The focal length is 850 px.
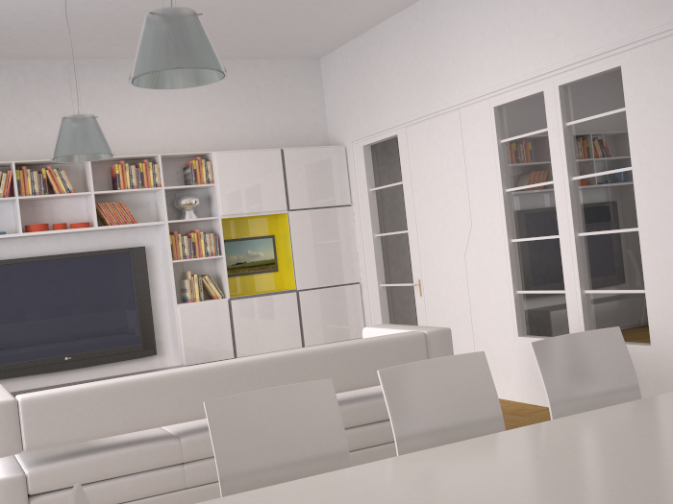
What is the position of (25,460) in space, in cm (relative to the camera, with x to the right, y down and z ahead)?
(-153, 102, 416)

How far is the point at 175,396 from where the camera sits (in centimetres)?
427

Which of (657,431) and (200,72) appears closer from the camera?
(657,431)

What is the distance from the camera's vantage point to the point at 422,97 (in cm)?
769

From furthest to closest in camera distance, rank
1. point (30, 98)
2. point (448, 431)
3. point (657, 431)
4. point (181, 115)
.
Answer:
point (181, 115)
point (30, 98)
point (448, 431)
point (657, 431)

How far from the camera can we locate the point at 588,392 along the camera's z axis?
3470mm

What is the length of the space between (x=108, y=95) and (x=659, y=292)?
549 centimetres

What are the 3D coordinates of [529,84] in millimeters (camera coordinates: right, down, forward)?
(1439, -1250, 6394)

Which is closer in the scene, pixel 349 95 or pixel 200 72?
pixel 200 72

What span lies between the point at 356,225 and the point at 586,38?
12.3 feet

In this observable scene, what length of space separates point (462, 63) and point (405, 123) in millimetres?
1008

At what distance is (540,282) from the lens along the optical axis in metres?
6.57

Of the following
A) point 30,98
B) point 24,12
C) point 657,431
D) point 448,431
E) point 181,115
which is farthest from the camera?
point 181,115

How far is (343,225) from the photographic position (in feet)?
29.6

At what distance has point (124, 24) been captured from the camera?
7.30 m

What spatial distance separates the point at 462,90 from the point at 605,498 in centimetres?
548

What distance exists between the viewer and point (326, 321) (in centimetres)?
888

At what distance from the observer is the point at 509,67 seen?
6.58 m

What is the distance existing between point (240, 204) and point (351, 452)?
4254mm

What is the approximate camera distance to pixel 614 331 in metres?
3.61

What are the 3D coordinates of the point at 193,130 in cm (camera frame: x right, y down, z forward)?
(-147, -125, 874)

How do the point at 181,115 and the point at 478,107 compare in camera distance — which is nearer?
the point at 478,107

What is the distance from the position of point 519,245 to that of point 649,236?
1.36m
